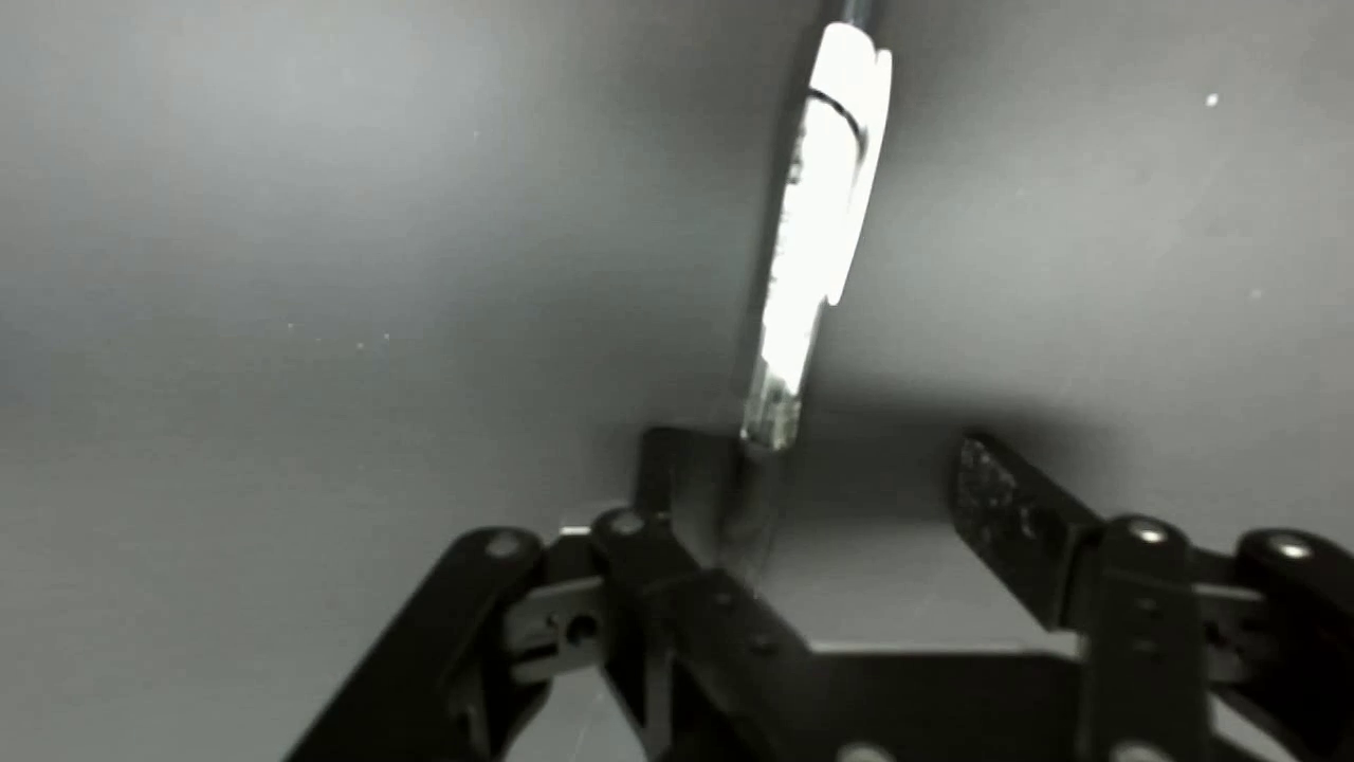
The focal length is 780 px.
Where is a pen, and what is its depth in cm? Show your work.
Position in the image: (834, 162)
Endpoints: (780, 218), (858, 237)
Apparent size = √((858 - 780)² + (237 - 218)²) = 80 px
Actual size ≈ 1.6 cm
Distance = focal length · actual size / apparent size = 780 · 1.6 / 80 = 15.6 cm
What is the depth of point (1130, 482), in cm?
16.9
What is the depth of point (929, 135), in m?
0.146
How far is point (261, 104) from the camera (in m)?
0.150
